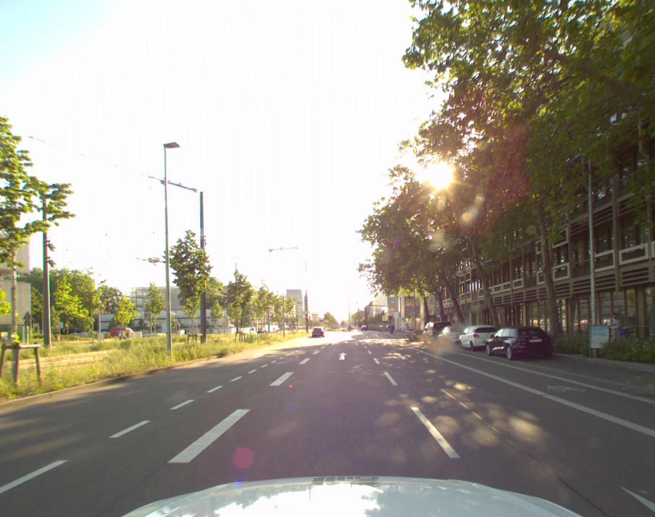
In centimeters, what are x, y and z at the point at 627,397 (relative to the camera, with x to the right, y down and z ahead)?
(625, 284, 797)

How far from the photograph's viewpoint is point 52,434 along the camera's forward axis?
555cm

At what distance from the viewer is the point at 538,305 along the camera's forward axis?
3520 centimetres

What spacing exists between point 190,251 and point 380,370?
12397mm

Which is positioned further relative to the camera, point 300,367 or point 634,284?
point 634,284

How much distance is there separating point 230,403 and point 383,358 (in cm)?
1139

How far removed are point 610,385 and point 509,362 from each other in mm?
6080

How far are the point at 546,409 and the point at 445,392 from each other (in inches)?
89.9

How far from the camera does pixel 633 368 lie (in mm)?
12143

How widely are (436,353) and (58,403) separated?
17686 mm

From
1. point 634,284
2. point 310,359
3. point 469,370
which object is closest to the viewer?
point 469,370

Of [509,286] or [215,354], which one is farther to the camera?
[509,286]

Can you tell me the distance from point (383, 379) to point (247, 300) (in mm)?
20278

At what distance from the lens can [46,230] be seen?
9.64 meters

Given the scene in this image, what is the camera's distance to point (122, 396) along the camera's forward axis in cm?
859

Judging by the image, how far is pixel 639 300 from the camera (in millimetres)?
23144

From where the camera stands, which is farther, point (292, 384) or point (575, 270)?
point (575, 270)

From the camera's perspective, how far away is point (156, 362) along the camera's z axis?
14559 millimetres

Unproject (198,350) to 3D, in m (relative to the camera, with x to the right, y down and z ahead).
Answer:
(-5.80, 4.13, 18.16)

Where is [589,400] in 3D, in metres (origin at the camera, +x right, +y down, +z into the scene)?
(5.23, 2.78, 7.65)

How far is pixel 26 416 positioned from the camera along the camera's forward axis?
263 inches

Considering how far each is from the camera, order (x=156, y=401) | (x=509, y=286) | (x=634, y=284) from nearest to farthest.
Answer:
(x=156, y=401)
(x=634, y=284)
(x=509, y=286)

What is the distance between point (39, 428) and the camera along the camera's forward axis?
584 centimetres
